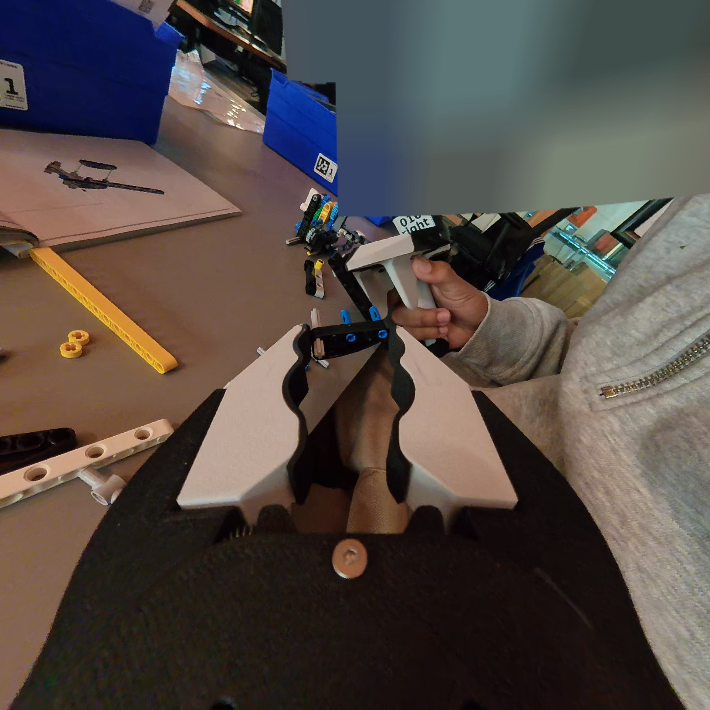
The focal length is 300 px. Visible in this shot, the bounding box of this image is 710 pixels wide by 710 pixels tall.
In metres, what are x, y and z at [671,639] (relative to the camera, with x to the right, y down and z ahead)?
(0.114, 0.102, 0.107)

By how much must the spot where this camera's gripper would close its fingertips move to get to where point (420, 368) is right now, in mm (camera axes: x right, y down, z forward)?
(23, 19, -50)

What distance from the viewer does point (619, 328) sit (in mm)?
203

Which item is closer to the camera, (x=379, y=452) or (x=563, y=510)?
(x=563, y=510)

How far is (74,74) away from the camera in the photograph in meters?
0.237

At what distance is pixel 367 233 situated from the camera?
48.4 cm

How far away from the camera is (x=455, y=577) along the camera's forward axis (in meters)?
0.048

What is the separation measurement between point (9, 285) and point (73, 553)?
138mm

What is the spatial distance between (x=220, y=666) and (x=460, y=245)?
231.0 centimetres

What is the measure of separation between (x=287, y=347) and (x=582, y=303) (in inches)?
178.78

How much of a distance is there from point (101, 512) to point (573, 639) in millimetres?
144

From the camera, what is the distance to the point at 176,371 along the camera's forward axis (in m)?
0.163

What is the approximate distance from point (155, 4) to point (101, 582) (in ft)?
1.325

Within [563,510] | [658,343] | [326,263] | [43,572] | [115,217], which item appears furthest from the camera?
[326,263]

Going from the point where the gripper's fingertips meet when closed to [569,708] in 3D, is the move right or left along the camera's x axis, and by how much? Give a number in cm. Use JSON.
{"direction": "right", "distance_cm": 2.6}

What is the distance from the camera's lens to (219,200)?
0.308 m

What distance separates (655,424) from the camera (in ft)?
0.493

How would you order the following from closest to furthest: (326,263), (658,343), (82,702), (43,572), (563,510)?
(82,702)
(563,510)
(43,572)
(658,343)
(326,263)

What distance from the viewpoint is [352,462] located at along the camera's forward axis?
0.857 feet

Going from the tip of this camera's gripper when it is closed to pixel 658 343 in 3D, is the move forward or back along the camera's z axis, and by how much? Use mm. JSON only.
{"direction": "forward", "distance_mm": 22}

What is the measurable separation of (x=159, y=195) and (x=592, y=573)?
0.350m

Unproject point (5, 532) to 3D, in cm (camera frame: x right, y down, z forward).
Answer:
(-11.4, 5.8, 9.7)

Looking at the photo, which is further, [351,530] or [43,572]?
[351,530]

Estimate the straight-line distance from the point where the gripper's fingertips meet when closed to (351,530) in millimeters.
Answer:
140

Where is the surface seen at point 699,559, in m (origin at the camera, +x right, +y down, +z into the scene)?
(0.129, 0.077, 0.112)

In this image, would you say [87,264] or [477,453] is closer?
[477,453]

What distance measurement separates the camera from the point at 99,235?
19.7cm
